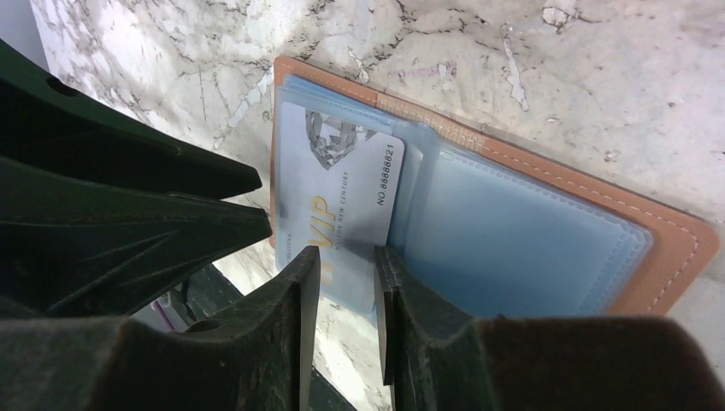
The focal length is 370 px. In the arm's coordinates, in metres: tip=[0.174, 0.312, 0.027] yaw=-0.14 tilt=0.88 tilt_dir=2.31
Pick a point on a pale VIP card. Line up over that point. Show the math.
Pale VIP card: at (340, 158)
Spot straight below the gripper: (362, 246)
Gap right in the image ≈ -0.009 m
Gap up in the image ≈ 0.036 m
Image right, in the arm's axes = (cos(yaw), sin(yaw)) = (cos(-0.14), sin(-0.14)) = (0.990, -0.140)
Image up, in the arm's axes = (-sin(yaw), cos(yaw)) = (0.140, 0.990)
Move = gap right × image right + gap up × image up = -0.009 × (0.990, -0.140) + 0.036 × (0.140, 0.990) = (-0.004, 0.037) m
Target = tip + move = (0.174, 0.312) + (-0.004, 0.037) = (0.170, 0.349) m
Distance to move = √((-0.004)² + 0.037²) = 0.037 m
Lined up before moving (within 0.02 m)? 0.037 ≥ 0.02, so no
